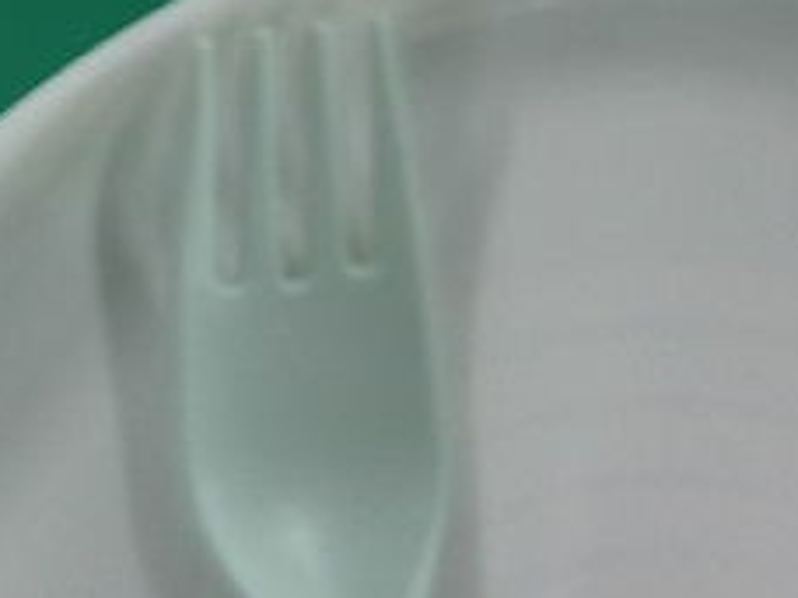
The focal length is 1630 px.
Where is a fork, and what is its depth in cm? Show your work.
Position in the image: (306, 330)
Edges: (188, 471), (442, 450)
Size in the image = sqrt((442 - 188)^2 + (471 - 450)^2) = 255 px
Real size: about 2.3 cm
Distance from the camera = focal length * real size / size in the image = 1630 * 2.3 / 255 = 14.7 cm
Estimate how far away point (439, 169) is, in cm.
14.4
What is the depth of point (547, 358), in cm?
14.7
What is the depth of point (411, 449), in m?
0.144
